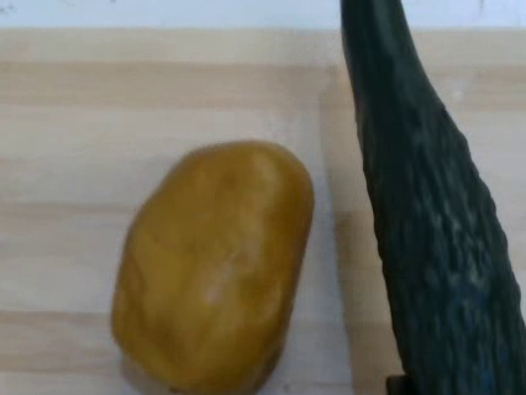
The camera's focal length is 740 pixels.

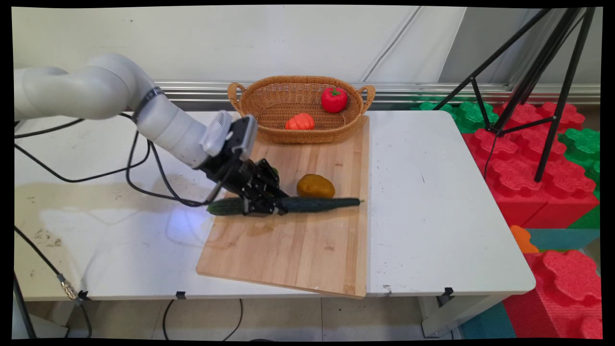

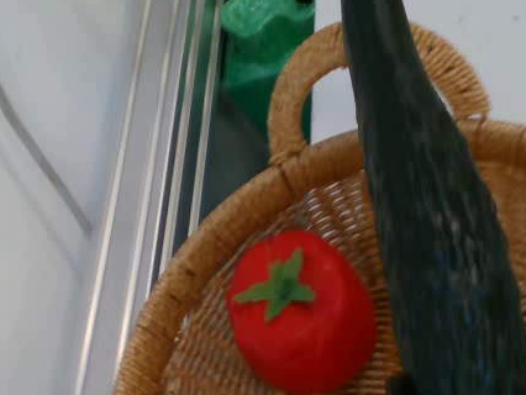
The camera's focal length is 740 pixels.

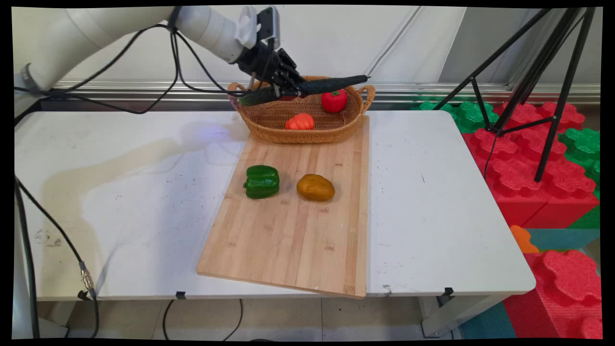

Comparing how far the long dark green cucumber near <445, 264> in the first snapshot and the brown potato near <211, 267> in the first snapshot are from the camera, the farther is the brown potato.
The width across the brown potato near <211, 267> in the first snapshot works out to 5.8 centimeters.
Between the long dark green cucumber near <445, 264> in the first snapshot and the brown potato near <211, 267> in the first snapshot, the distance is 9.3 centimeters.
